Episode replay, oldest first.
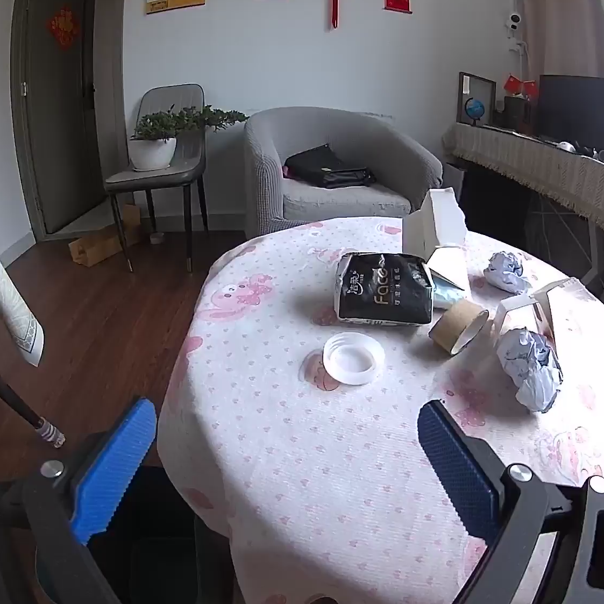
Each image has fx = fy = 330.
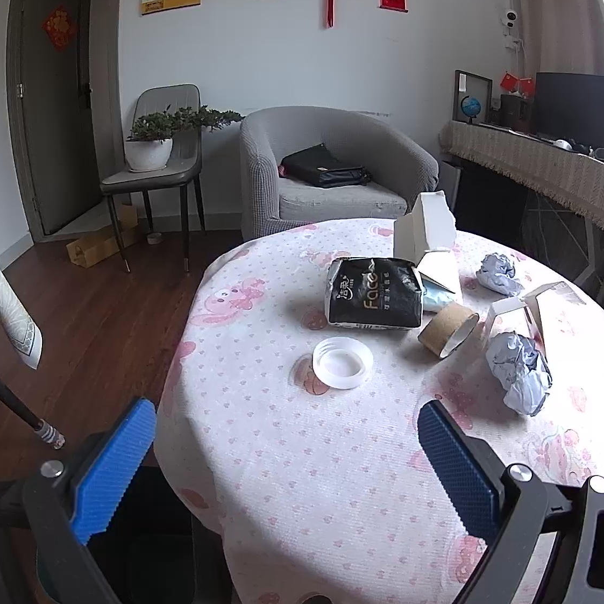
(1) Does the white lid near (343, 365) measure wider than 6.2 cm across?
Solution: No.
